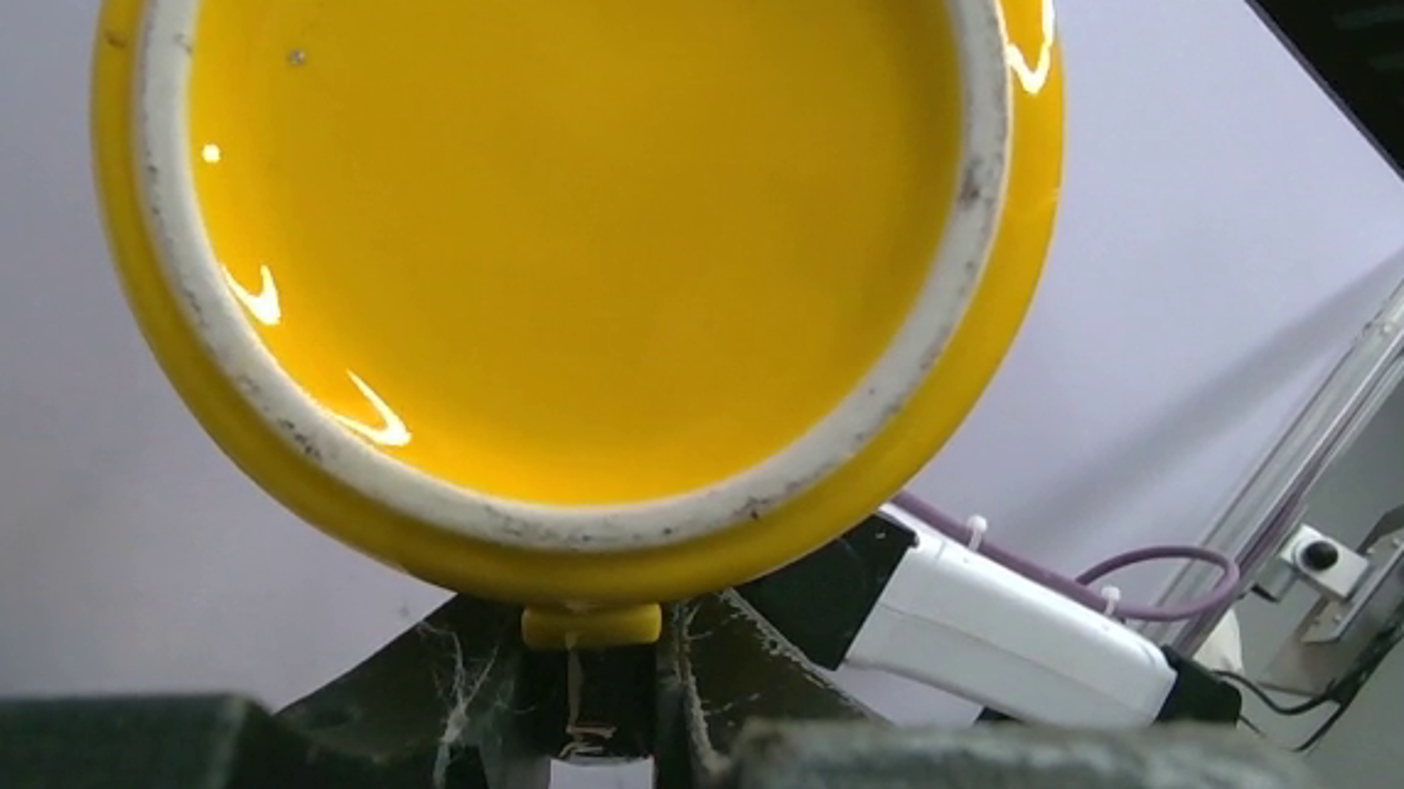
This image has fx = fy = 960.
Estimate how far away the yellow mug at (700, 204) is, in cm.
7.8
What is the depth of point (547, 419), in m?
0.079
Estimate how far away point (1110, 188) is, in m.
0.726
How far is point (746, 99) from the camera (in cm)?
7.8
